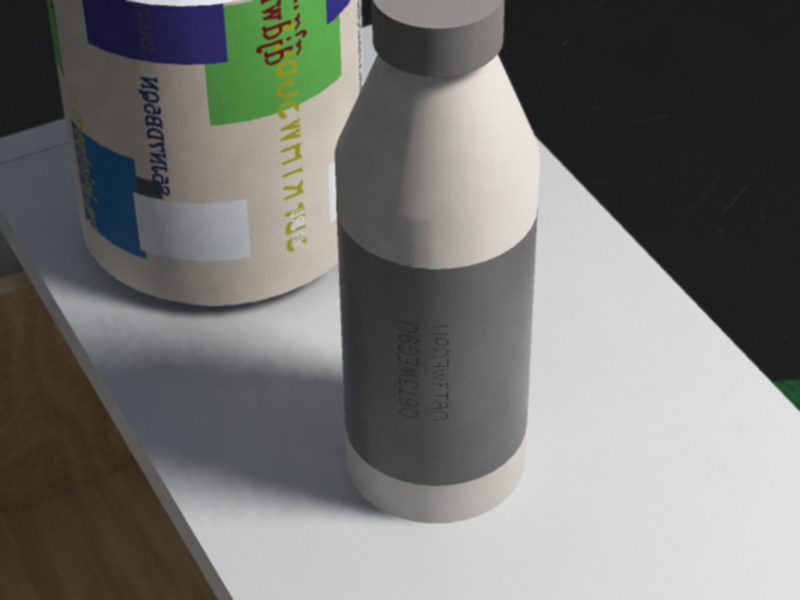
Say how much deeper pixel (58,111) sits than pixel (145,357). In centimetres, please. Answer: 59.9 cm.
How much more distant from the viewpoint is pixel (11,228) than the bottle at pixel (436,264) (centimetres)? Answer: 15.6 cm.
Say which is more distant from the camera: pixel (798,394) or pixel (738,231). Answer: Pixel (738,231).
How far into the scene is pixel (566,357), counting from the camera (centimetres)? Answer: 57.0 cm.
